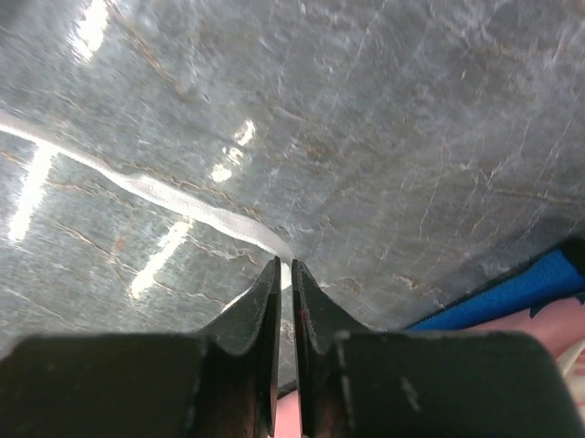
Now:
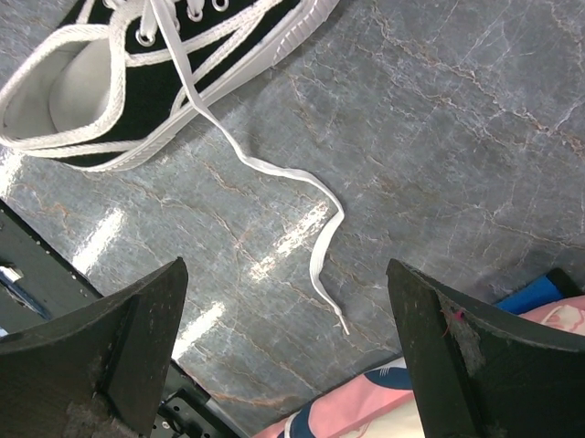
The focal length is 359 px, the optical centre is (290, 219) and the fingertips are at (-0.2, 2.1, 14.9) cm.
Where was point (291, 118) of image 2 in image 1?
[116, 53]
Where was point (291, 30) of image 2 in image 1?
out of view
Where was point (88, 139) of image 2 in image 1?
out of view
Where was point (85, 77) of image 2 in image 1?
out of view
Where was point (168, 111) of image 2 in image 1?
out of view
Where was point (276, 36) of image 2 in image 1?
out of view
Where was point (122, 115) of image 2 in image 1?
out of view
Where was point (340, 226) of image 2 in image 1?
[254, 218]
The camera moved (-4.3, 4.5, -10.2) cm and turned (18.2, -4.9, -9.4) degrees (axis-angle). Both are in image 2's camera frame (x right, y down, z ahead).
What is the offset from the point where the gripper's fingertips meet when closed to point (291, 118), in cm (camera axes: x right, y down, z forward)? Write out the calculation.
Match in image 1: (116, 53)
Lens distortion: small
Corrected for the turn = (116, 53) rotated by (-18.2, 4.9, 9.4) degrees = (183, 160)
Disparity in x = 183 - 291 = -108 px
Pixels from centre = 183 - 290 = -107 px
Depth = (focal length × move right - pixels from centre × move ahead) / disparity = (359 × (-4.3) - (-107) × (-10.2)) / (-108) = (-1543.7 - 1091.4) / (-108) = -2635.1 / (-108) = 24.4 cm
Right of the camera ≈ 0.0 cm
Down from the camera ≈ -7.0 cm
From the fingertips = (right, down, depth) - fingertips = (0.0, -7.0, 24.4) - (-0.2, 2.1, 14.9) = (0.2, -9.1, 9.5) cm
Between the fingers? no
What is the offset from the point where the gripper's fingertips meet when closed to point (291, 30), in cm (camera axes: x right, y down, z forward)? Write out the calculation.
Match in image 1: out of view, so can't triangulate
Depth by eye ≈ 20.2 cm
Right of the camera ≈ 0.0 cm
Down from the camera ≈ -10.8 cm
From the fingertips = (right, down, depth) - fingertips = (0.0, -10.8, 20.2) - (-0.2, 2.1, 14.9) = (0.2, -12.9, 5.3) cm
Between the fingers? no
